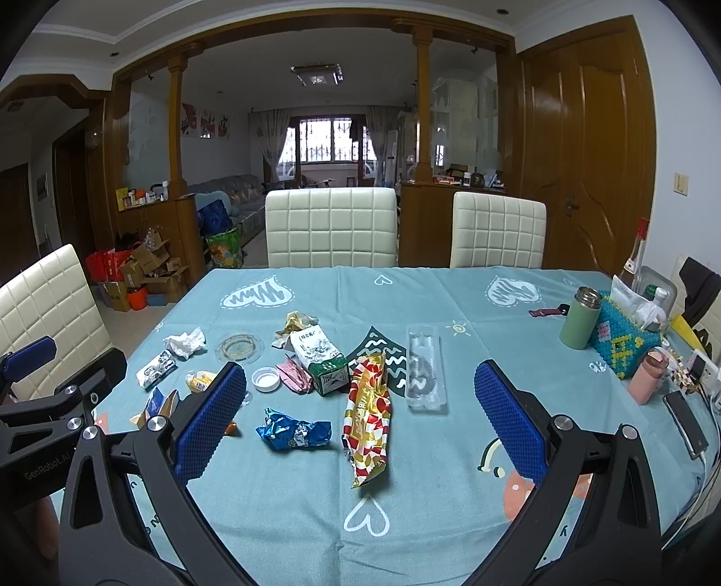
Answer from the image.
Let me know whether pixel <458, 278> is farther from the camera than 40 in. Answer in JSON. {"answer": false}
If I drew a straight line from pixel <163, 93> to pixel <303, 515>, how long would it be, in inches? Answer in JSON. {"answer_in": 139.8}
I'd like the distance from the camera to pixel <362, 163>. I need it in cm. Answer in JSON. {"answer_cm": 514.4}
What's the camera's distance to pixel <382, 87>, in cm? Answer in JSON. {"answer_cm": 388.6}
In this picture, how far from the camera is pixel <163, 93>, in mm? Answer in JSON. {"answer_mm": 1867}
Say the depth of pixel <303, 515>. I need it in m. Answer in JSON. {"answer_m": 0.199}
